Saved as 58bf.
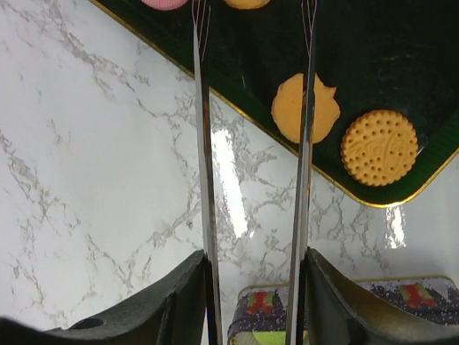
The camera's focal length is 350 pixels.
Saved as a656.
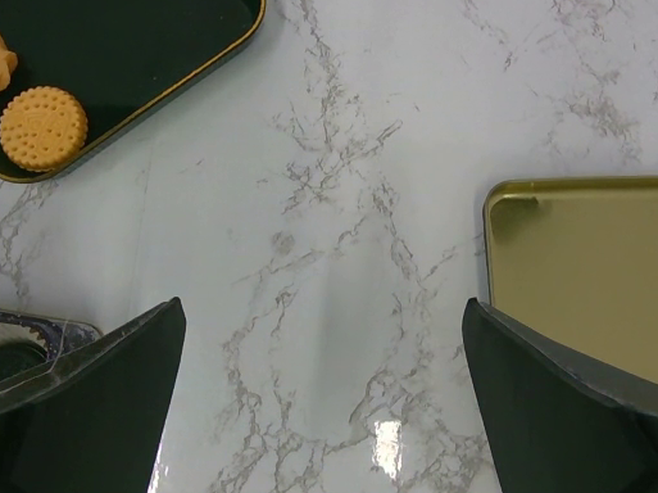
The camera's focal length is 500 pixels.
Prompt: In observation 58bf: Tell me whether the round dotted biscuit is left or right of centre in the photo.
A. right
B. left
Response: A. right

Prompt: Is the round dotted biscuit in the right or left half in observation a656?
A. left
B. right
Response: A. left

